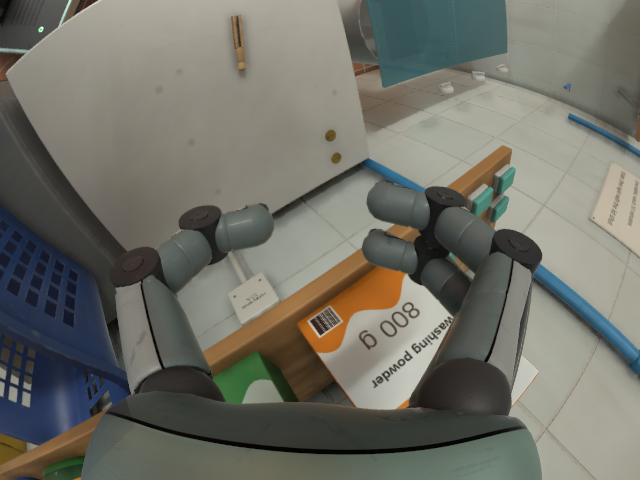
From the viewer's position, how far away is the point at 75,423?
32.3cm

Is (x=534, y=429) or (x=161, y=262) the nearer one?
(x=161, y=262)

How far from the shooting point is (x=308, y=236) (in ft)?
1.951

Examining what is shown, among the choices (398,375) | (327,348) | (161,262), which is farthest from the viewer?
(327,348)

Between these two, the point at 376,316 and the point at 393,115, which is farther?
the point at 393,115

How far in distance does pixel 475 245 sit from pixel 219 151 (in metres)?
0.486

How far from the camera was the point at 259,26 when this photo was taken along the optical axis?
36.8 cm

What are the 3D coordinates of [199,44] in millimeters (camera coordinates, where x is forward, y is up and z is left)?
(338, 319, 196)

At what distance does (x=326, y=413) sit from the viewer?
1.36 inches

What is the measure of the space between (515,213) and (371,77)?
1.204 metres

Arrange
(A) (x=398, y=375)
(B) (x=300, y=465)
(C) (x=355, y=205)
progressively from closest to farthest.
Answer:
(B) (x=300, y=465) < (A) (x=398, y=375) < (C) (x=355, y=205)

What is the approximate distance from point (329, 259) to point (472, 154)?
0.507 metres

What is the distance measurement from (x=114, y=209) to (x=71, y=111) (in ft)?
0.651

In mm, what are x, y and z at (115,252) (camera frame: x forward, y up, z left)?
(481, -27, 444)

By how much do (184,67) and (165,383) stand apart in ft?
1.553

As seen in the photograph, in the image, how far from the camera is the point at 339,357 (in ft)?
0.654

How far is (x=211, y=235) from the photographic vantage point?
0.099m

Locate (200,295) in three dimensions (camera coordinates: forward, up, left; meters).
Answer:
(0.554, -0.121, 0.262)

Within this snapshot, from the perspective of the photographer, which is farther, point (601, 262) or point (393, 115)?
point (393, 115)

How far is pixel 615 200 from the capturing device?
40.9cm

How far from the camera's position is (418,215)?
0.094 meters

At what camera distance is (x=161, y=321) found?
0.059 metres

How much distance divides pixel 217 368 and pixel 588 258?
650 mm
